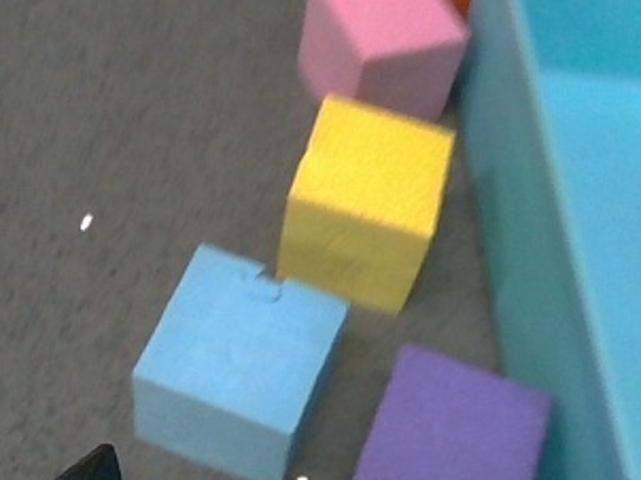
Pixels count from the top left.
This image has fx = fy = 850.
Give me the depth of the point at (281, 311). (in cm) Depth: 30.8 cm.
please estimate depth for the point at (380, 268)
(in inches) Around 13.9 in.
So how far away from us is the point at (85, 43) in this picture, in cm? 44.7 cm, roughly.
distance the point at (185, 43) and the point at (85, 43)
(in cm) 5.0 cm
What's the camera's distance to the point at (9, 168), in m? 0.394 m, roughly.
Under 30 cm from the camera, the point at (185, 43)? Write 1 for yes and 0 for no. 0
